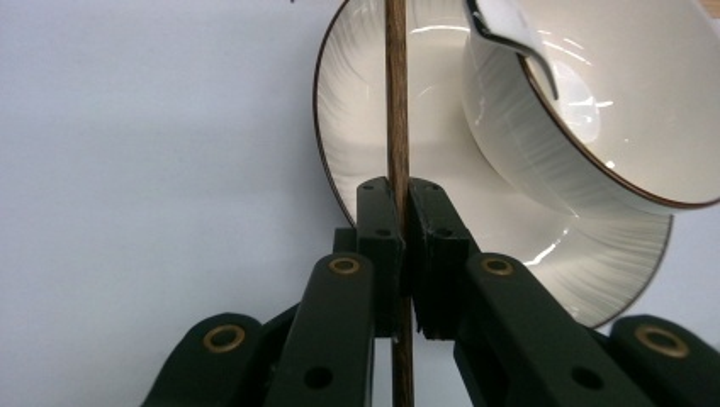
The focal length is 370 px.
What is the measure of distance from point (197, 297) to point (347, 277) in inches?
3.75

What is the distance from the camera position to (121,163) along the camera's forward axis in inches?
5.76

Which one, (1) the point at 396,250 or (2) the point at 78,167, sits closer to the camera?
(1) the point at 396,250

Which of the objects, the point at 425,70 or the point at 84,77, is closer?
the point at 84,77

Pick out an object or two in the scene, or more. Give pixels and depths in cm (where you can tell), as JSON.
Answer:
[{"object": "white plate", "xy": [374, 144], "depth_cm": 17.1}, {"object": "bowl", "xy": [593, 102], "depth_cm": 18.2}, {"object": "thin brown chopstick", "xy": [394, 119]}]

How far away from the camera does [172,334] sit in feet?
0.446

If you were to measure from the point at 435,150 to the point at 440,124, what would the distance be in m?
0.014

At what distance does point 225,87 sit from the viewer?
16.5 cm

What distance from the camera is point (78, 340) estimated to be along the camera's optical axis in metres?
0.128

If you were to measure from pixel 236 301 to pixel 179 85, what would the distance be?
3.80 inches

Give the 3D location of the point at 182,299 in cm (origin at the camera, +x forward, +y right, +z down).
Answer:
(14.0, -6.8, 3.6)

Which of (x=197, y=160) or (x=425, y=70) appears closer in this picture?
(x=197, y=160)

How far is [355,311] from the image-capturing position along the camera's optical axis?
0.203ft

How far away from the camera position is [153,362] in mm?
132

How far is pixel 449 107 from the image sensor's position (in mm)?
187

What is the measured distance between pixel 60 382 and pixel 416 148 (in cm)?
16.4

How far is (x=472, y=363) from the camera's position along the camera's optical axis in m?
0.073

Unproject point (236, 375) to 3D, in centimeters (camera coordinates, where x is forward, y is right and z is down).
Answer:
(5.3, -1.8, 2.5)
